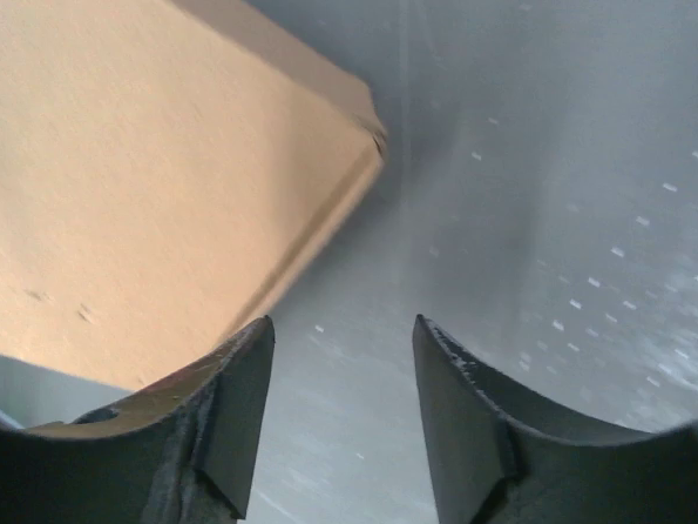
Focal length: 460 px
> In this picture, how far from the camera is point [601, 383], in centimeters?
19.3 cm.
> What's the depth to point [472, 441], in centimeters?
Maybe 9.2 cm.
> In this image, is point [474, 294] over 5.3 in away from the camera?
yes
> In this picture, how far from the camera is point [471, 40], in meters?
0.205 m from the camera.
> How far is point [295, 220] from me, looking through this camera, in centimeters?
It's 17.0 cm away.
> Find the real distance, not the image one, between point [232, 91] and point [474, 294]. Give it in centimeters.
It's about 13.7 cm.
